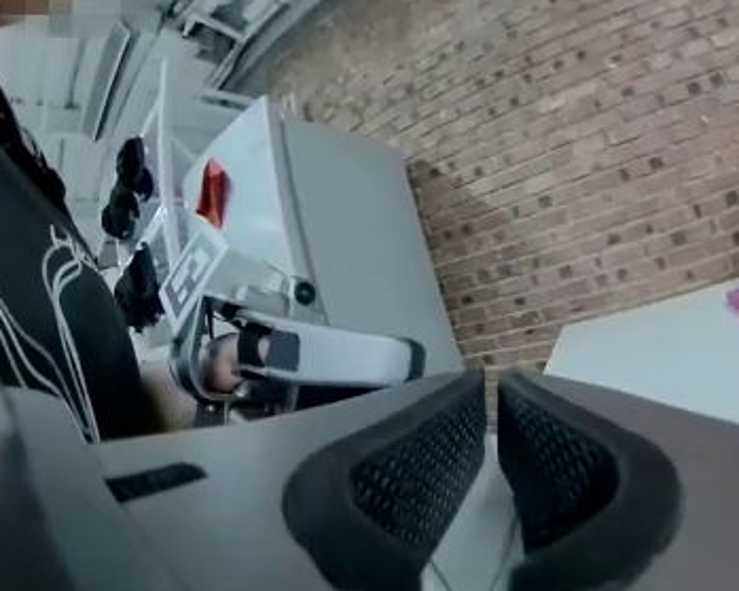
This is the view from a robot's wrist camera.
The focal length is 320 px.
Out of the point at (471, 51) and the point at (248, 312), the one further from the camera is the point at (471, 51).
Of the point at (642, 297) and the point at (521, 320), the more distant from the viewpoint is the point at (521, 320).
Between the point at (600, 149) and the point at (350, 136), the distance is 797 mm.
